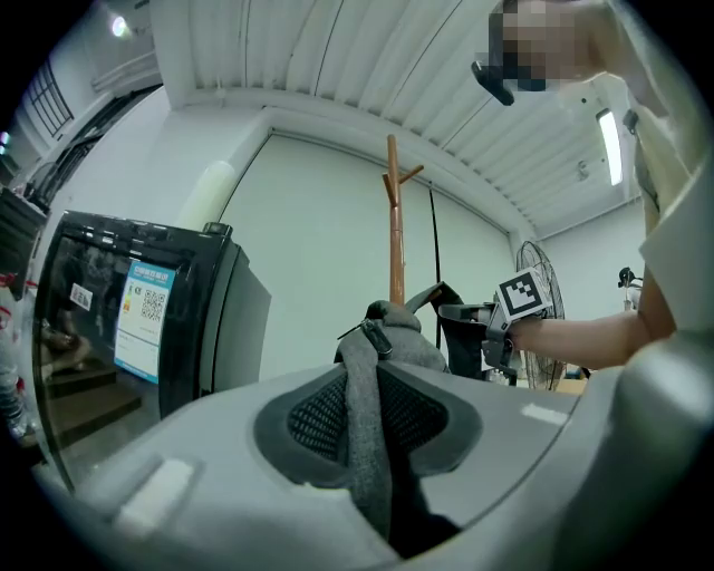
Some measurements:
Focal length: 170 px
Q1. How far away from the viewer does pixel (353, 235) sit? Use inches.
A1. 47 inches

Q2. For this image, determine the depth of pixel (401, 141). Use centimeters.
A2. 135 centimeters

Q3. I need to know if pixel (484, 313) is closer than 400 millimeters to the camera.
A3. yes

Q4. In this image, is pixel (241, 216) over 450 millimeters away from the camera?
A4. yes

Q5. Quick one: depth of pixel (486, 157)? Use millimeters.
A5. 1425 millimeters

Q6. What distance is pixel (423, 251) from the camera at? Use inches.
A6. 54 inches

